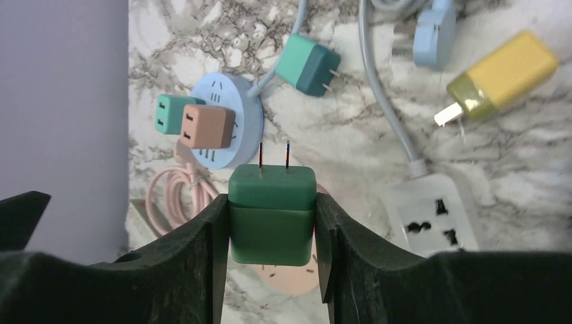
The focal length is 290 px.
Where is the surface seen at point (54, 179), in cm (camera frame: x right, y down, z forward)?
(-40.2, 2.6, 49.7)

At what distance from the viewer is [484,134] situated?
0.628ft

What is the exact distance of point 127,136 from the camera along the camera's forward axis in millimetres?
575

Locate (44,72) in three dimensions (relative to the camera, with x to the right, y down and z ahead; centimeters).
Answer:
(-39.2, -14.7, 46.6)

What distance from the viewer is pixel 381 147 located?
0.237m

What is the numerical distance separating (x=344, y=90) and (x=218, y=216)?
182 mm

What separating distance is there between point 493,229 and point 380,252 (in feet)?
0.535

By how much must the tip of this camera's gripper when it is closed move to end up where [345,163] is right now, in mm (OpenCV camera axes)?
(57, -19, 110)

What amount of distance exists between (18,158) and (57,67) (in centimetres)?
15.9

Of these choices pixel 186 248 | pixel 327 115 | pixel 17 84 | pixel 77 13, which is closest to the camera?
pixel 186 248

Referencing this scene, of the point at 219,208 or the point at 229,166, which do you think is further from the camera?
the point at 229,166

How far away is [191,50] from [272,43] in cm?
14.9

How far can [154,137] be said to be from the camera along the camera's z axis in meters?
0.477

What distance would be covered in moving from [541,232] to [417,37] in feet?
0.466

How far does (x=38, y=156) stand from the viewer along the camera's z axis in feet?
1.563

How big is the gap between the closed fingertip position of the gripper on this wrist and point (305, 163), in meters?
0.140

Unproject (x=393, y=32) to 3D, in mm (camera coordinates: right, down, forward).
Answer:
(81, -101, 223)

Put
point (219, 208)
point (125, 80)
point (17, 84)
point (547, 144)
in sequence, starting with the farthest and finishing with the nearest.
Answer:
point (125, 80), point (17, 84), point (547, 144), point (219, 208)

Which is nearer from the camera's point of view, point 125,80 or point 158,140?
point 158,140

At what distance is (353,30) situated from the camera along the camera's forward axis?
0.802 ft

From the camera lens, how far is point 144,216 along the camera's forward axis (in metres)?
0.454

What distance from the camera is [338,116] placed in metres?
0.259

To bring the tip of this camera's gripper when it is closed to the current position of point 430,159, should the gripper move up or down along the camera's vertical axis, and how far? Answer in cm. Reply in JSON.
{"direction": "up", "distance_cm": 2.2}

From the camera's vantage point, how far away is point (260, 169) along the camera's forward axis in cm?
14.3

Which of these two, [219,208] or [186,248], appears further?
[219,208]

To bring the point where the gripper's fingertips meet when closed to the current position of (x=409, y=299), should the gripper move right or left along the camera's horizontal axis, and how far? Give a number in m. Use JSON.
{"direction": "right", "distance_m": 0.027}

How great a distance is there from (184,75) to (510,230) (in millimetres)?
402
